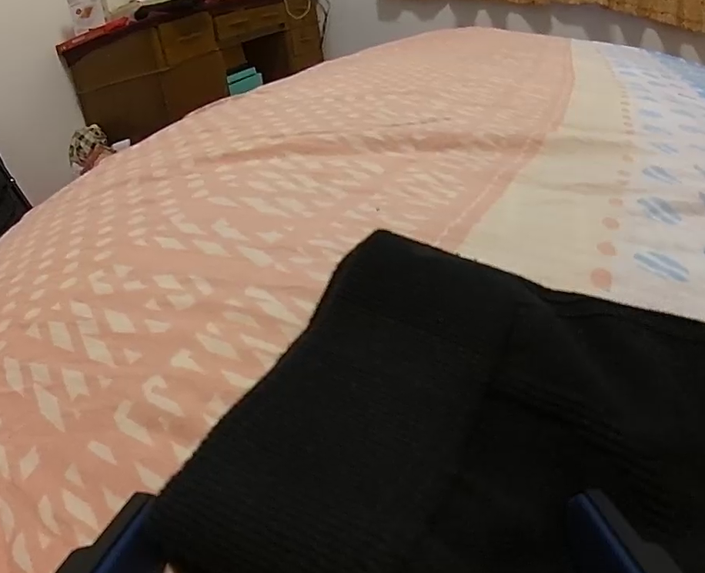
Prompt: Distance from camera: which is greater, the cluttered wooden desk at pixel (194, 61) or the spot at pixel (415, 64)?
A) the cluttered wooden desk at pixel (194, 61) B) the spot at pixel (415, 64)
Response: A

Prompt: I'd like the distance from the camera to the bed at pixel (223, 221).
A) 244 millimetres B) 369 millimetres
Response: A

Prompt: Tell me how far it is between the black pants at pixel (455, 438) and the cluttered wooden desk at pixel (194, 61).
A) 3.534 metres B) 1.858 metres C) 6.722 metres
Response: B

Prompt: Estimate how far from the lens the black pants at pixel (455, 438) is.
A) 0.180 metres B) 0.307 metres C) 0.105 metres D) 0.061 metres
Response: C

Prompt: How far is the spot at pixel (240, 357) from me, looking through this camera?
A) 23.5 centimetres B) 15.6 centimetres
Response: B

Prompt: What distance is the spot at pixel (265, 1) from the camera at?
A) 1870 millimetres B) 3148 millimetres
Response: A

